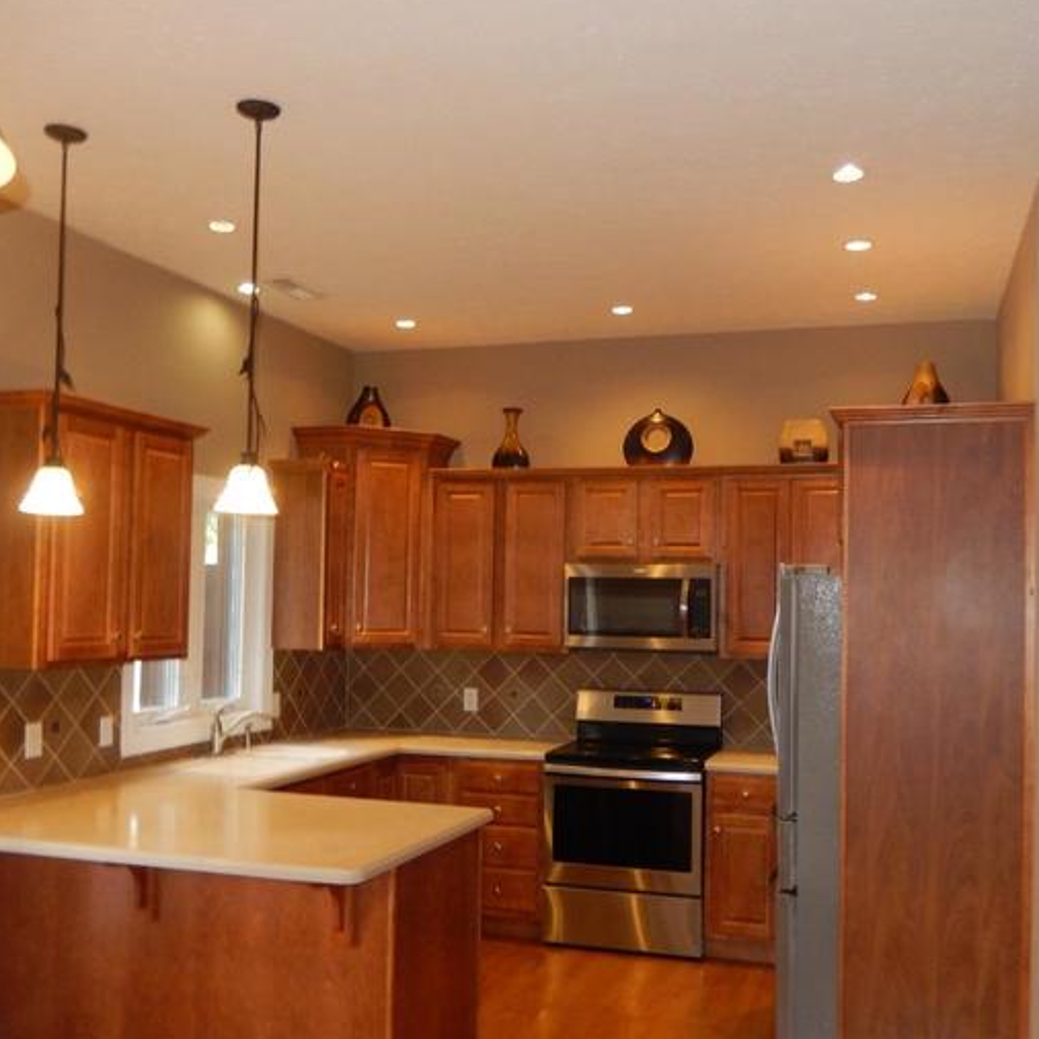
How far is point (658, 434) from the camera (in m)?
5.74
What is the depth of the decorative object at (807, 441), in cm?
572.2
